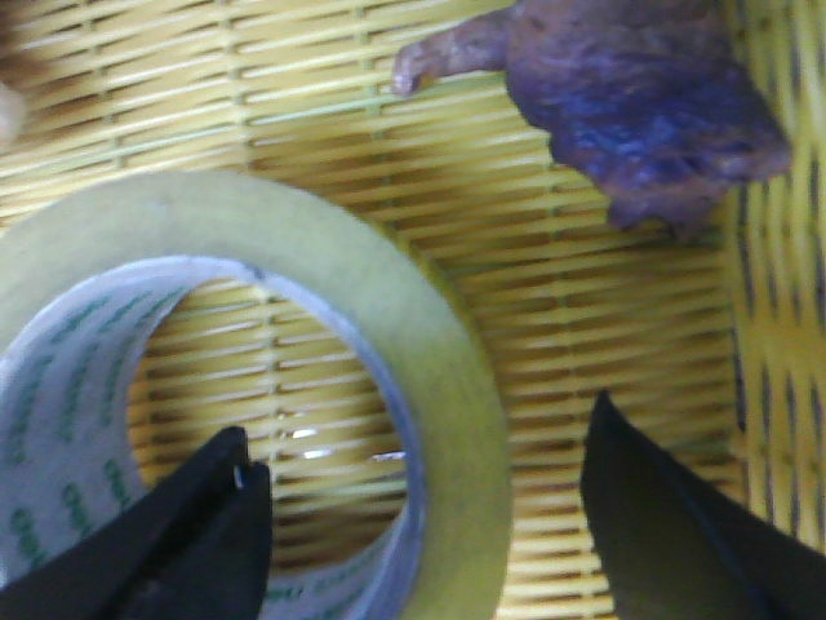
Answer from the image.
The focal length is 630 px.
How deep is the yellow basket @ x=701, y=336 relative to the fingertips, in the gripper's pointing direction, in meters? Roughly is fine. ~0.04 m
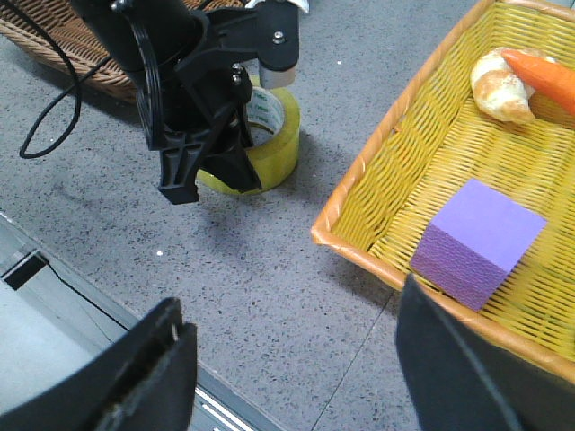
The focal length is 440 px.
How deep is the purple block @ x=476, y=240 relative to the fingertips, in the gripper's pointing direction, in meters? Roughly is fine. ~0.18 m
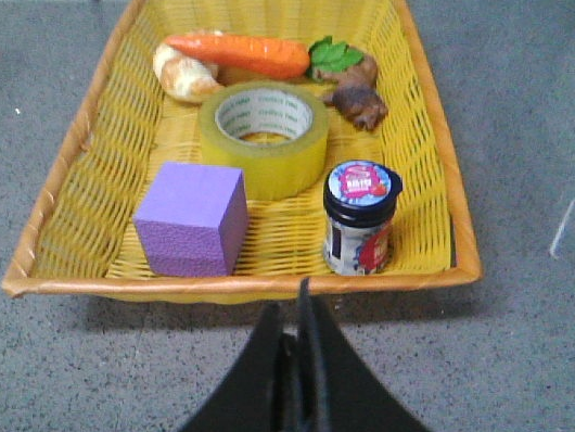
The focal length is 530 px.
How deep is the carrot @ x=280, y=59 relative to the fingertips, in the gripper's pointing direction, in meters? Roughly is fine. ~0.44 m
